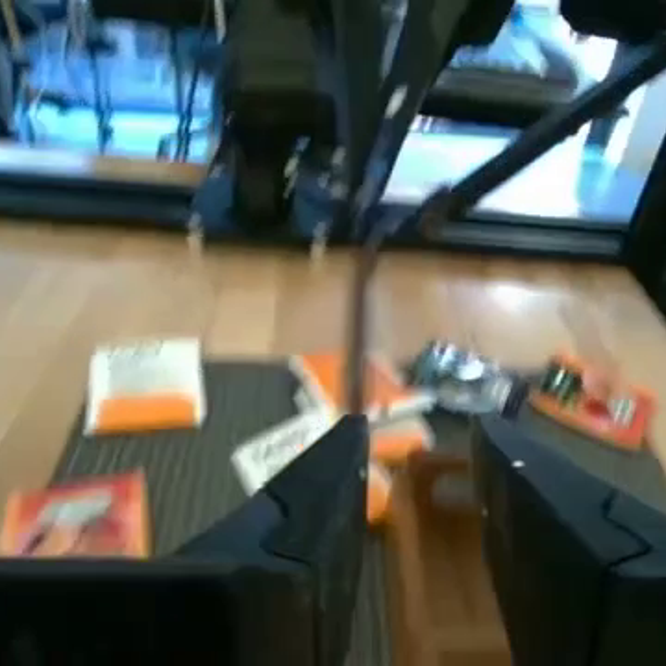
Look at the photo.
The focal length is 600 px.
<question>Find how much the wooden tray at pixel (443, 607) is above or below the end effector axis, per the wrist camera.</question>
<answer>down: 0.160 m</answer>
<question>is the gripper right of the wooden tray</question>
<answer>no</answer>
